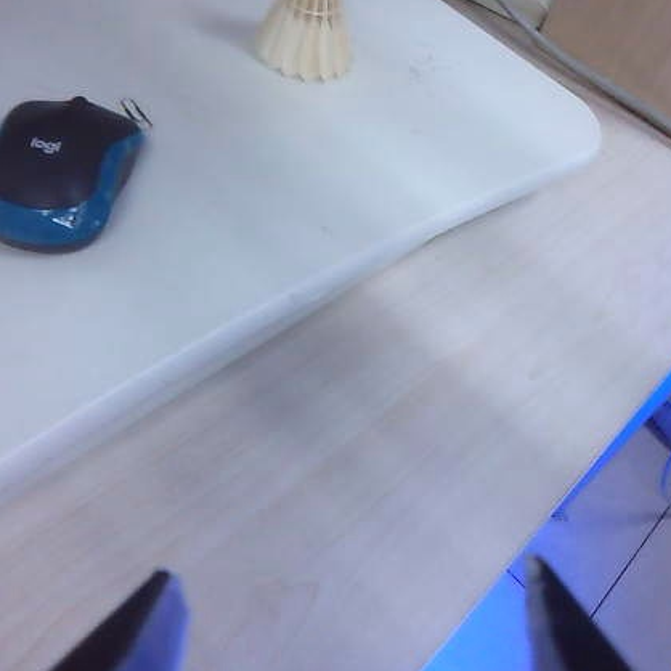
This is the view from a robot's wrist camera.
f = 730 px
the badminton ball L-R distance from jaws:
2.6 inches to the left
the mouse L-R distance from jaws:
5.8 inches to the left
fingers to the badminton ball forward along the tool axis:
15.6 inches
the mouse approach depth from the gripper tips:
9.1 inches
